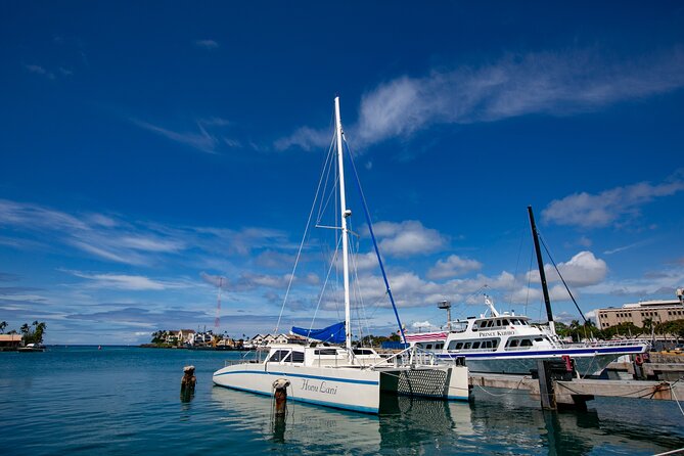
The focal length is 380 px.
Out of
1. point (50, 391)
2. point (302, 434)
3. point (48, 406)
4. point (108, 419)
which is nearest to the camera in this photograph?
point (302, 434)

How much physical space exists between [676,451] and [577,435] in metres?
5.07

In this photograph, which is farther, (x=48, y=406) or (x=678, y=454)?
(x=48, y=406)

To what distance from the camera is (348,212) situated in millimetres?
20031

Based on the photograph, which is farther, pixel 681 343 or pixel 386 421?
pixel 681 343

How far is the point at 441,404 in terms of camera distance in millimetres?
18609

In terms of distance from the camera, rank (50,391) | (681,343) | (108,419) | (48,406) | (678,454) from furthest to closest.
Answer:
1. (681,343)
2. (50,391)
3. (48,406)
4. (108,419)
5. (678,454)

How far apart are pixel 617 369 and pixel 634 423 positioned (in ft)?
75.4

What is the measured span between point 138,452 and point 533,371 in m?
17.0

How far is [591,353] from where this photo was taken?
22.5m

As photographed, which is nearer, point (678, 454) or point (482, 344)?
point (678, 454)

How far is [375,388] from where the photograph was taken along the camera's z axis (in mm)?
15359

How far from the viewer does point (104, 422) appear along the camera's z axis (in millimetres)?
15188

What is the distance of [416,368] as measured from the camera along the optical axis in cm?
1769

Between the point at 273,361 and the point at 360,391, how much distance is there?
20.9ft

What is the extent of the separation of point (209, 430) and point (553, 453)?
11.5 metres

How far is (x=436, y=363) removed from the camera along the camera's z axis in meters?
20.4

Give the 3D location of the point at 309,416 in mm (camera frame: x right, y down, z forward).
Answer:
(-1368, 7885, 15828)

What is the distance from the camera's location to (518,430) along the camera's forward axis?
13688 mm

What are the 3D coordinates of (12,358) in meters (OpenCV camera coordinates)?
(-61.35, 24.29, 70.56)

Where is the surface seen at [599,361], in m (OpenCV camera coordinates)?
(15.28, 7.91, 22.45)

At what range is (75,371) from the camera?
40.7 m

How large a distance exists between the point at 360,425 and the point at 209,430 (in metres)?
5.60
